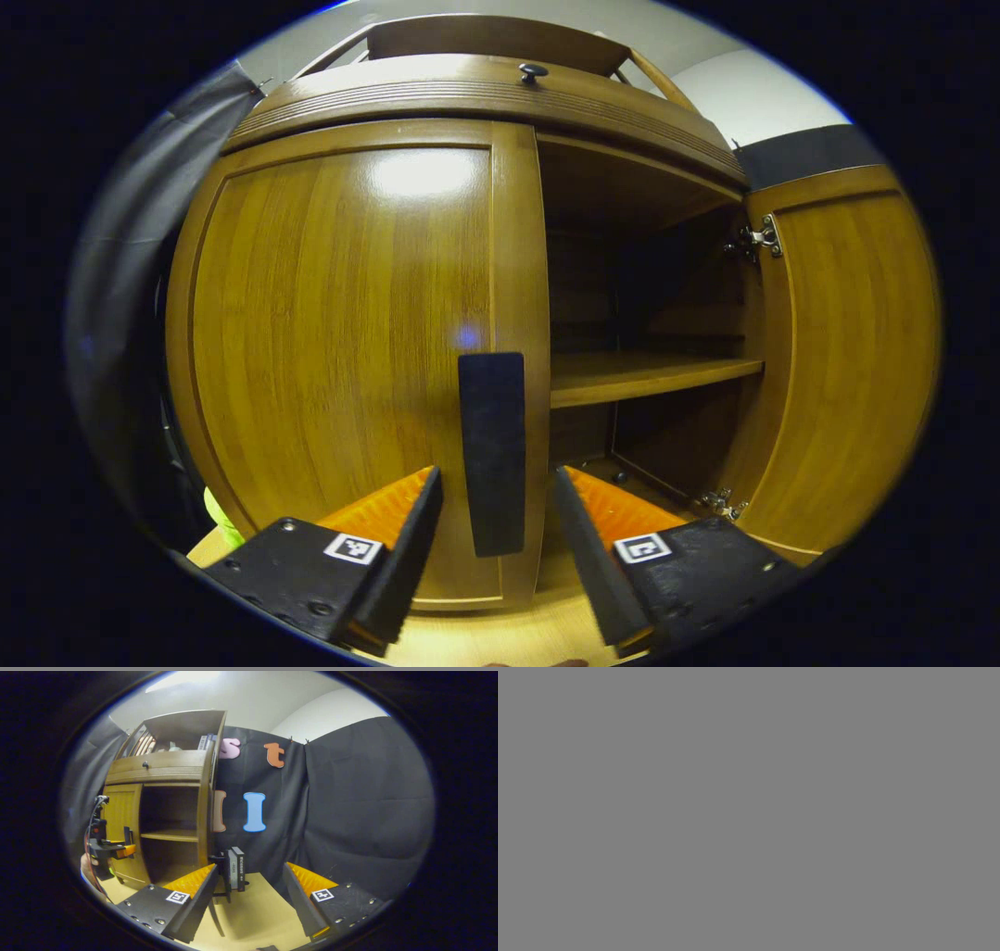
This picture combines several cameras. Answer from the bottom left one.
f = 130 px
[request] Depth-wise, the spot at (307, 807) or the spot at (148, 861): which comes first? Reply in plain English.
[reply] The spot at (148, 861) is nearer the lens.
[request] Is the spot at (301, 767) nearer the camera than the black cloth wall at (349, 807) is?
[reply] No.
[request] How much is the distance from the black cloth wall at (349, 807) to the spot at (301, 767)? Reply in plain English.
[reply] Estimated: 0.559 meters.
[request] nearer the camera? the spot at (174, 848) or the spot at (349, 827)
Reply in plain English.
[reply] Pretty sure it's the spot at (349, 827).
